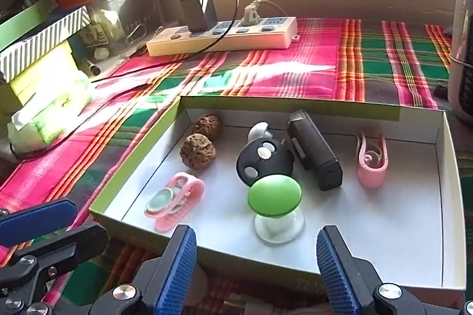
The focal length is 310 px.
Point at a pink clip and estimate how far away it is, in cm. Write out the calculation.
Position in the image: (185, 189)
Endpoints: (162, 188), (187, 213)
Span in the image = √((187 − 162)² + (213 − 188)²) = 35 px
Real span ≈ 2.5 cm
Depth = focal length × real span ÷ span in the image = 310 × 2.5 ÷ 35 = 22.1 cm
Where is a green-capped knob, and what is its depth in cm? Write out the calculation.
Position in the image: (274, 195)
Endpoints: (247, 196), (301, 196)
Span in the image = 301 − 247 = 54 px
Real span ≈ 3.3 cm
Depth = focal length × real span ÷ span in the image = 310 × 3.3 ÷ 54 = 18.9 cm
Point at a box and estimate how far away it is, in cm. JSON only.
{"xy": [406, 227], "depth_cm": 18.0}
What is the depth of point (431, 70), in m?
0.32
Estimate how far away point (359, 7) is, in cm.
50.6
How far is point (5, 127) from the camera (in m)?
0.46
